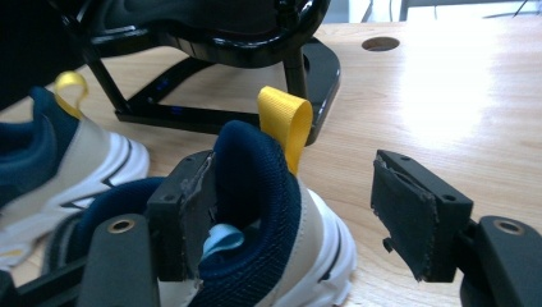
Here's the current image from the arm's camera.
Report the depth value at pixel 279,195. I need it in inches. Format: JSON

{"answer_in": 4.2}

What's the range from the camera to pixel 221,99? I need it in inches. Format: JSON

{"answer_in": 14.0}

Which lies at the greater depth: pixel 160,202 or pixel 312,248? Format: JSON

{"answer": "pixel 312,248"}

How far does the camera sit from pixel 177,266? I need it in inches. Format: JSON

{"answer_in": 2.7}

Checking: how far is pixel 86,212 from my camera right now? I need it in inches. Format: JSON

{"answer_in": 4.5}

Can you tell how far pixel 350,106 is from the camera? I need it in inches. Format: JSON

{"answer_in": 11.6}

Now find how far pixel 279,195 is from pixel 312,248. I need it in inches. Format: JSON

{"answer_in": 1.6}

